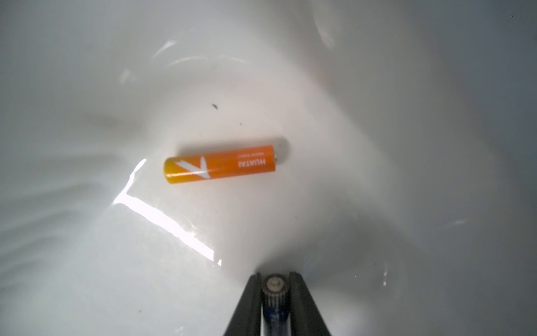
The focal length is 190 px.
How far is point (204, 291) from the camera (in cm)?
9.4
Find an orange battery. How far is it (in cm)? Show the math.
Pixel: (254, 160)
Edges: (164, 171), (275, 157)
Size in pixels = √((275 - 164)² + (171 - 157)²) = 112 px
True size ≈ 4.3 cm
Depth = focal length × true size / size in pixels = 190 × 4.3 / 112 = 7.3 cm
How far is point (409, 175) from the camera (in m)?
0.088
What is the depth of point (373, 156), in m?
0.084
